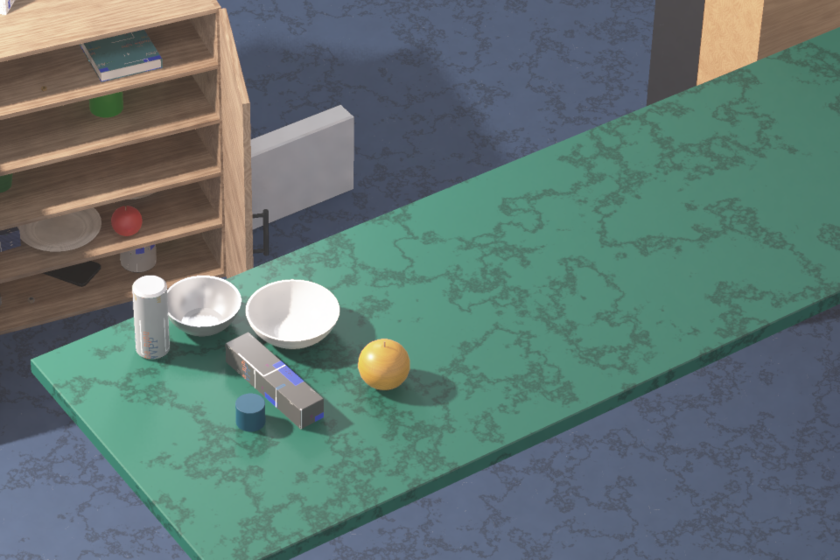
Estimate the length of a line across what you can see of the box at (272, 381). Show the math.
Actual size ~ 5.7 cm
Endpoints: (261, 394), (286, 367)
Size in pixels = sqrt((286 - 261)**2 + (394 - 367)**2) = 37 px
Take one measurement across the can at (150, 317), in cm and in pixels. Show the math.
Actual size ~ 5.1 cm
Endpoints: (134, 318), (167, 316)
Size in pixels = sqrt((167 - 134)**2 + (318 - 316)**2) = 33 px
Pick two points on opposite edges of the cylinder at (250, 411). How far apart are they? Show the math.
Actual size ~ 5.6 cm
Endpoints: (250, 394), (250, 430)
Size in pixels = 430 - 394 = 36 px
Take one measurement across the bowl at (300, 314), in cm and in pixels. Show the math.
Actual size ~ 14.5 cm
Endpoints: (247, 314), (339, 314)
Size in pixels = 339 - 247 = 92 px
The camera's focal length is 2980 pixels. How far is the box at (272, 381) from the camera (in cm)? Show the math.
Depth = focal length * actual size / size in pixels = 2980 * 5.7 / 37 = 459.1 cm
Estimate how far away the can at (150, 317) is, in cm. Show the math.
Depth = focal length * actual size / size in pixels = 2980 * 5.1 / 33 = 460.5 cm
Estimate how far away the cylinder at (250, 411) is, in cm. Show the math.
Depth = focal length * actual size / size in pixels = 2980 * 5.6 / 36 = 463.6 cm
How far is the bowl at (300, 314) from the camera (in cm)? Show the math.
Depth = focal length * actual size / size in pixels = 2980 * 14.5 / 92 = 469.7 cm
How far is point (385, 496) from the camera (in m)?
4.427
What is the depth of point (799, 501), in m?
5.670
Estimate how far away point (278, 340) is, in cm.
462.0
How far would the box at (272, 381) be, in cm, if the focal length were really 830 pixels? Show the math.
Depth = focal length * actual size / size in pixels = 830 * 5.7 / 37 = 127.9 cm
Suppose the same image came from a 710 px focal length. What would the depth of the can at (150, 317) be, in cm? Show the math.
Depth = focal length * actual size / size in pixels = 710 * 5.1 / 33 = 109.7 cm
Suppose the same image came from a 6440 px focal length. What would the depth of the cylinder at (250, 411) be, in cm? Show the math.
Depth = focal length * actual size / size in pixels = 6440 * 5.6 / 36 = 1001.8 cm
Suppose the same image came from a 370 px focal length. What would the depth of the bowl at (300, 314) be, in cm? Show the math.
Depth = focal length * actual size / size in pixels = 370 * 14.5 / 92 = 58.3 cm
